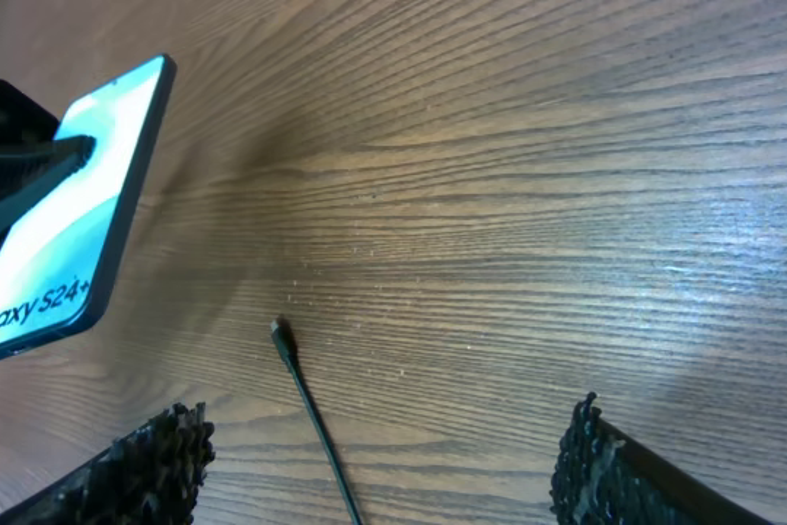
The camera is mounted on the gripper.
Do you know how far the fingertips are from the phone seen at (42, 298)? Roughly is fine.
15 cm
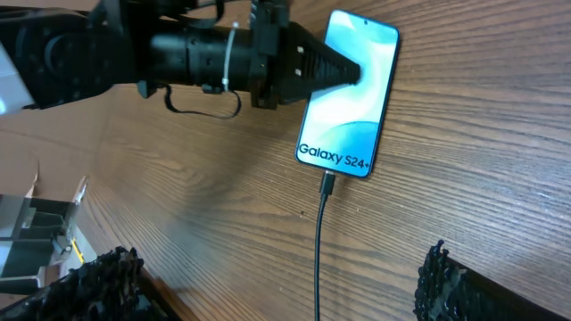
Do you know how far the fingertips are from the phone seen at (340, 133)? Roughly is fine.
21 cm
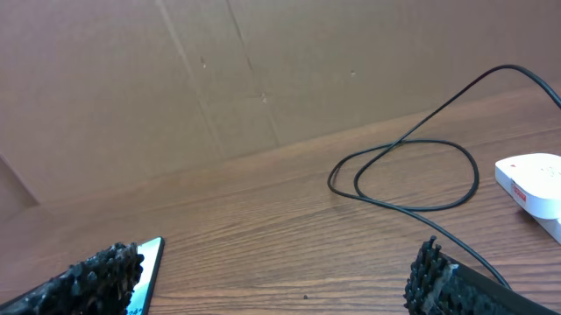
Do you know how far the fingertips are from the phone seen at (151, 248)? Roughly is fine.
42 cm
